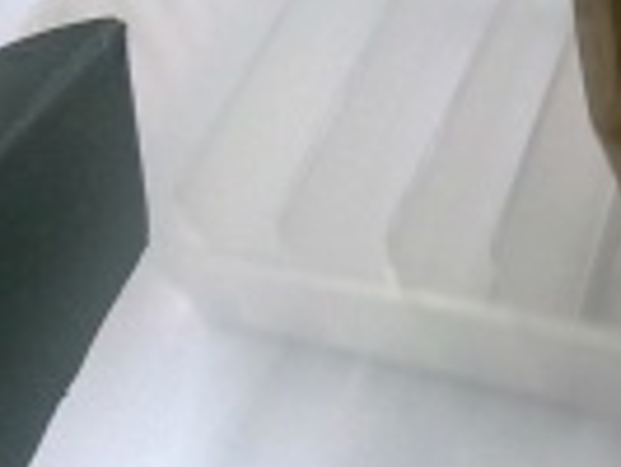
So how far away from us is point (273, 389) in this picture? 27 centimeters, roughly.
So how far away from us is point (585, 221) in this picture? 27 centimeters, roughly.
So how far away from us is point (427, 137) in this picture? 30 centimeters, roughly.
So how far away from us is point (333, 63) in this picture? 32 centimeters, roughly.
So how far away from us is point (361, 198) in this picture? 30 centimeters, roughly.
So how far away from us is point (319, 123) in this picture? 32 centimeters, roughly.
